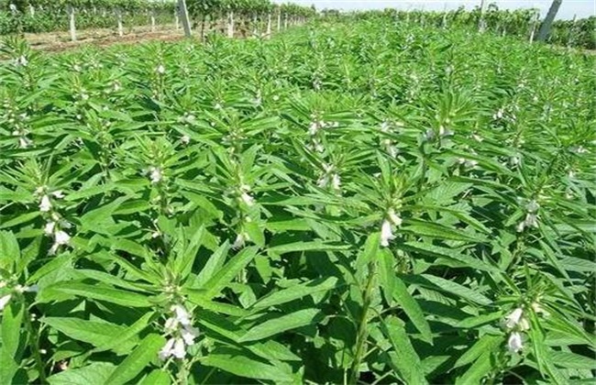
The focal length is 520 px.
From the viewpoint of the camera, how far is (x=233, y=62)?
577cm

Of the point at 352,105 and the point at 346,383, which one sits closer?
the point at 346,383

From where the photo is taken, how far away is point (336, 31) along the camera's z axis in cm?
1370

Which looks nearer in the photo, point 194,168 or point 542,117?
point 194,168

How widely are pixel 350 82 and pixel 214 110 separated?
202 centimetres

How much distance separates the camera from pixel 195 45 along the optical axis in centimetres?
827

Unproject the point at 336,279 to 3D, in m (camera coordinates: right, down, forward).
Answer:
(0.14, 0.31, 1.87)

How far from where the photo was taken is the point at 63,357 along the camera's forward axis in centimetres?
197

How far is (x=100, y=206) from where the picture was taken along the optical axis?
2.38 metres

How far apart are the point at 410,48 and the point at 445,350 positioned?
8.38 meters

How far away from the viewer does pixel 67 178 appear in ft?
7.61

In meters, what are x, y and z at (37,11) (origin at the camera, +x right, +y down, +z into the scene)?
(-20.69, -14.36, 40.91)

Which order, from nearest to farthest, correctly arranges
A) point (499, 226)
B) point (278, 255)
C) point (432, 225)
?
1. point (432, 225)
2. point (278, 255)
3. point (499, 226)

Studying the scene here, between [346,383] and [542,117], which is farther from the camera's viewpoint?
[542,117]

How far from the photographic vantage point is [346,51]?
8.49 m

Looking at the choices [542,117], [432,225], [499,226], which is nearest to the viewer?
[432,225]

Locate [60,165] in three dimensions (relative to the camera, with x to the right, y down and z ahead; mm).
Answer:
(-1256, -143, 2723)

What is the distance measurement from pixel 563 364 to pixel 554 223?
830 mm

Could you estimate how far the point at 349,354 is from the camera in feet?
6.82

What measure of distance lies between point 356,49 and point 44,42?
27.2m

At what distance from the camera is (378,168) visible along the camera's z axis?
289 cm

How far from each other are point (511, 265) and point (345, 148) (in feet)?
3.21

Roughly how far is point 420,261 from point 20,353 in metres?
1.56
